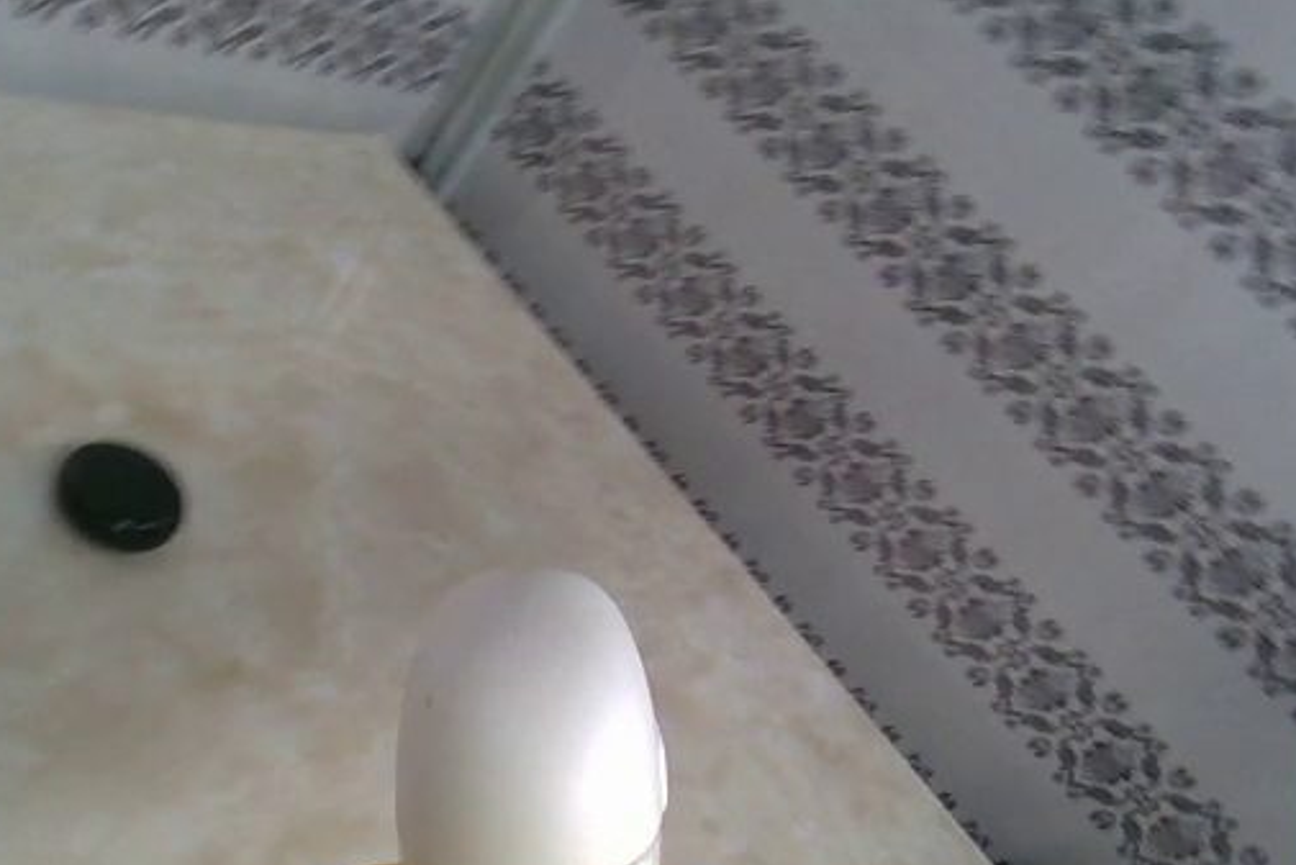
Query: With pixel columns counted from the left edge, is the centre column minus the black round disc's column negative or positive?
Result: positive
Query: If the black round disc and the lid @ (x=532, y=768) were lined up directly in front of the lens without changing how far each is from it, which would be at least partly hidden, the black round disc or the lid?
Result: the black round disc
Query: Is it false that the lid is smaller than the black round disc in real life?
Result: no
Query: If paint floods the photo upward from the bottom, does the black round disc stay clear of it longer than the lid?
Result: yes
Query: Which border of the frame, right or left, lies furthest from the black round disc?
Result: right
Query: Which one would leave less free room on a small plate if set down on it, the lid or the black round disc?
Result: the black round disc
